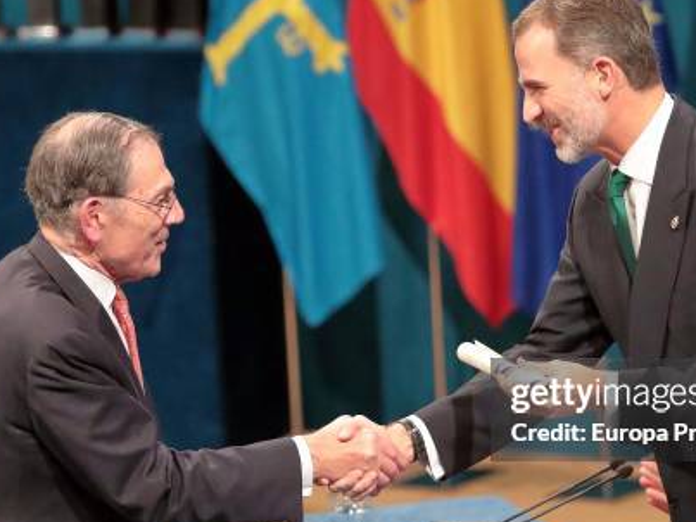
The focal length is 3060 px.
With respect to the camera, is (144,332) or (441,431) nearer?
(441,431)

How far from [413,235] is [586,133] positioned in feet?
35.4

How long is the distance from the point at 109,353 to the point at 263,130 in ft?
28.3

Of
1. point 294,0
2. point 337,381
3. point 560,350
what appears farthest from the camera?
point 337,381

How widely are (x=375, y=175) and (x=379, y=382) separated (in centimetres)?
113

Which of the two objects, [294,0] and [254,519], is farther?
[294,0]

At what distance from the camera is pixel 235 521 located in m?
5.37

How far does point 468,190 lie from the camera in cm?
1375

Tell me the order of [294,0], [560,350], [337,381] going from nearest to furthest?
[560,350] < [294,0] < [337,381]

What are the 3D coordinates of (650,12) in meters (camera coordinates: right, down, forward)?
(1.25, -1.02, 12.59)

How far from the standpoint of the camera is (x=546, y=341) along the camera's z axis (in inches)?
240

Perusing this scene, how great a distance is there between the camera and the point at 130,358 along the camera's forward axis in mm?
5470

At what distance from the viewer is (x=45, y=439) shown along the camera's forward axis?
5.15 meters

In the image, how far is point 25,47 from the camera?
561 inches

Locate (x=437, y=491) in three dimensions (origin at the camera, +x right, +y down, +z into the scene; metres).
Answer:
(0.42, 1.08, 14.31)

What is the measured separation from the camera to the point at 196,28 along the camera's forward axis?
1459 cm

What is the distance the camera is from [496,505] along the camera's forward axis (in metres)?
8.05

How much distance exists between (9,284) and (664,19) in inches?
302

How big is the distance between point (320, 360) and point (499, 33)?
3.48 m

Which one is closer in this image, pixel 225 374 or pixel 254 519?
pixel 254 519

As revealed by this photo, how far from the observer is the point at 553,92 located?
5.29m

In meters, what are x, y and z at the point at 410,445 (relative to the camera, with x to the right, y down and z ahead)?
(0.13, 0.39, 6.49)

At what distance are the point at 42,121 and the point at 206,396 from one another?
1518 millimetres
